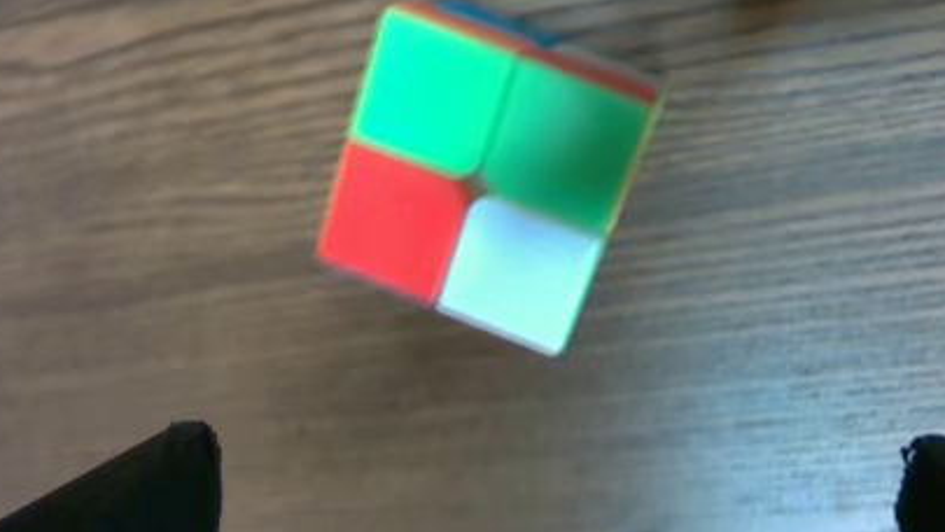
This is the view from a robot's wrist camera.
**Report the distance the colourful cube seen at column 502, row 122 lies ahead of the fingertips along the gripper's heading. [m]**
Approximately 0.05 m

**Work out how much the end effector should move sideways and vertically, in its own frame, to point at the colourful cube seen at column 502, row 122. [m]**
0.01 m left / 0.03 m up

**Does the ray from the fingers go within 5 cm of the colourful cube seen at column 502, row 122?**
Yes

